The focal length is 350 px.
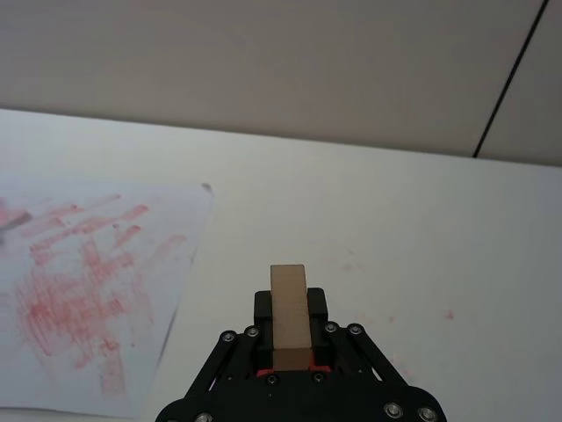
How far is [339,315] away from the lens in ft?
0.844

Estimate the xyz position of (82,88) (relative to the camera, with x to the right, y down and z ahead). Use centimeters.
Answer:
(-24.2, -14.9, 41.5)

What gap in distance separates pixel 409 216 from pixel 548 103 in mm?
211

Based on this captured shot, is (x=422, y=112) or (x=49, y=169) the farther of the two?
(x=422, y=112)

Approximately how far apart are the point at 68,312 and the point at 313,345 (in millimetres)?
198

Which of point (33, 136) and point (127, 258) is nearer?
point (127, 258)

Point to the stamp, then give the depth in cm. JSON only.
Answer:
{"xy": [289, 299], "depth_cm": 15.9}

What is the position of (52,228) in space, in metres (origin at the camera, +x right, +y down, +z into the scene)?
(-0.203, 0.015, 0.301)

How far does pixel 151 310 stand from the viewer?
0.251 m

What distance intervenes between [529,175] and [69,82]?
553mm

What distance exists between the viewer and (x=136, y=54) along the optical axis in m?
0.380

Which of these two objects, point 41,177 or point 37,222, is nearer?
point 37,222

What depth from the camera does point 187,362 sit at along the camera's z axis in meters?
0.226

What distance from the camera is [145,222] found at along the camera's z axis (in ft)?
1.020

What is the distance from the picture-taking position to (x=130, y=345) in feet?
0.763

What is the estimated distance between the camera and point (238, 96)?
1.325ft

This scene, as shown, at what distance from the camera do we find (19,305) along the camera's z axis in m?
0.251

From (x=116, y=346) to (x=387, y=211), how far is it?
0.848 ft
